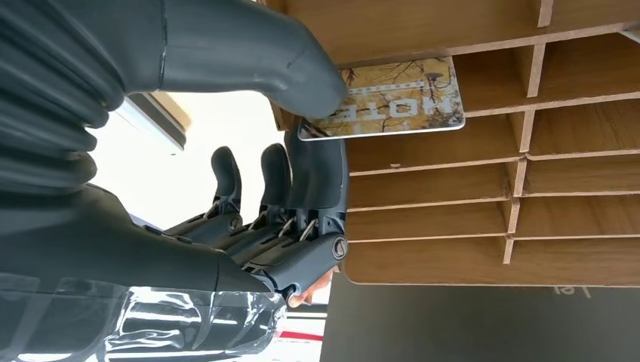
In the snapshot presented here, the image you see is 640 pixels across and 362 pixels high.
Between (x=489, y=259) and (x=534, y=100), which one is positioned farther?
(x=489, y=259)

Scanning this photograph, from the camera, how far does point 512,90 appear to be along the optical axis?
129mm

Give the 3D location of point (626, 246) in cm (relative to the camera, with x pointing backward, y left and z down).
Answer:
(-17.5, -16.7, 3.4)

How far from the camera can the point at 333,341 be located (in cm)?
26.8

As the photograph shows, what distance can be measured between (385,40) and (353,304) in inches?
9.02

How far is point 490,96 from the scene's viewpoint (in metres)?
0.131

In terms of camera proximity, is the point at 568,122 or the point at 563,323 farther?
the point at 563,323

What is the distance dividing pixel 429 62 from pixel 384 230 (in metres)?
0.098

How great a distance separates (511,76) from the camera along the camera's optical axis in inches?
5.24

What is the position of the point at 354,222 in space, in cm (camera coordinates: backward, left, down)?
(-19.6, -2.1, 2.2)

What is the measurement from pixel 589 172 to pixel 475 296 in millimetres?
154

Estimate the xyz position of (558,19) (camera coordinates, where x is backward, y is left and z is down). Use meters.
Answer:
(-0.109, -0.081, -0.056)

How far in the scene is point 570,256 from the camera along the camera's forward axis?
0.180 m

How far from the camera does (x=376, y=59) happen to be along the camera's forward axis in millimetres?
127

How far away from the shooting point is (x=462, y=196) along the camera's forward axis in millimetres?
162

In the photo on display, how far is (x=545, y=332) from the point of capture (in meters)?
0.235

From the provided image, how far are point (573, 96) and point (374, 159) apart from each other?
80 mm

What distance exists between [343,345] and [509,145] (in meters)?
0.201

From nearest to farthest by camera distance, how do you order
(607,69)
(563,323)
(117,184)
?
(607,69) → (563,323) → (117,184)

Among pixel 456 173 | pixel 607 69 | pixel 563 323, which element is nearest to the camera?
pixel 607 69

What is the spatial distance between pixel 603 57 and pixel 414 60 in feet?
0.237

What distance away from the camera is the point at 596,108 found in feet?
0.465

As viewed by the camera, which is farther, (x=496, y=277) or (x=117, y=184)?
(x=117, y=184)
